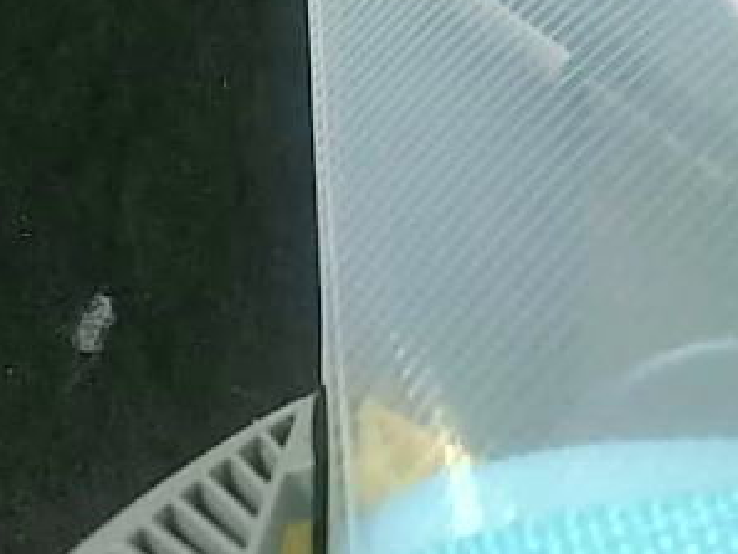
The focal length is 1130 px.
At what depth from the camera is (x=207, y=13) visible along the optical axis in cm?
24.6

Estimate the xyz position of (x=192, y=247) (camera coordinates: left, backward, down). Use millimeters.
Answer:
(38, -247, -6)

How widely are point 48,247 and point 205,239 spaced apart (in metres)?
0.03

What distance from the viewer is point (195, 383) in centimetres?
24.8

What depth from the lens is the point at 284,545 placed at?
11.1cm

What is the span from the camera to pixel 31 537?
0.25 meters

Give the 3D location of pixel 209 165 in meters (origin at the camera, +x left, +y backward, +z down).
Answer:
(0.034, -0.247, -0.024)

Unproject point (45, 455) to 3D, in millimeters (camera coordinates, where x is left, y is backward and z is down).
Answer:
(70, -250, 39)

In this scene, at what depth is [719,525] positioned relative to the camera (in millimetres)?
89

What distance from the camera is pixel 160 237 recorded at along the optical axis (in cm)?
24.8

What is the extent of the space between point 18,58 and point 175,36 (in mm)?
34

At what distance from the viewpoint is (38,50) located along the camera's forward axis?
24.9 cm

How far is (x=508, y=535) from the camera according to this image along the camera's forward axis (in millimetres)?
93

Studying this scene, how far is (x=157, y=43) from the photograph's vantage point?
24.7 cm
